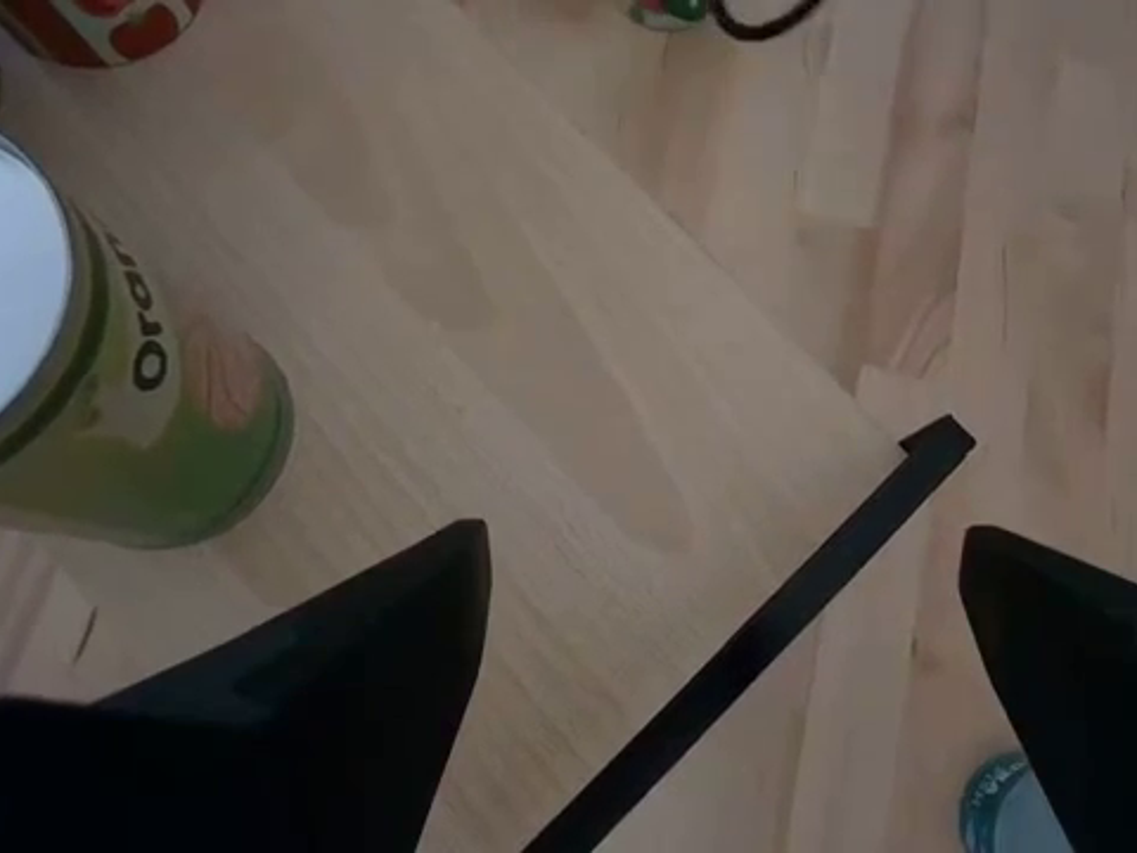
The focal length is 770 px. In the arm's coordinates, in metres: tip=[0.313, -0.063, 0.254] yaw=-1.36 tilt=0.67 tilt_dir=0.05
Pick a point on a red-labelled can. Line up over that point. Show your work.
Red-labelled can: at (91, 34)
Spot straight below the gripper: (660, 623)
Gap right in the picture ≈ -0.172 m
Gap up in the picture ≈ 0.164 m
Picture right, in the arm's axes = (cos(yaw), sin(yaw)) = (cos(-1.36), sin(-1.36)) = (0.209, -0.978)
Picture up, in the arm's axes = (-sin(yaw), cos(yaw)) = (0.978, 0.209)
Move = gap right × picture right + gap up × picture up = -0.172 × (0.209, -0.978) + 0.164 × (0.978, 0.209) = (0.124, 0.202) m
New position = tip + move = (0.313, -0.063) + (0.124, 0.202) = (0.437, 0.139) m
Length of the move = √(0.124² + 0.202²) = 0.237 m
Lined up already (within 0.02 m)? 0.237 ≥ 0.02, so no
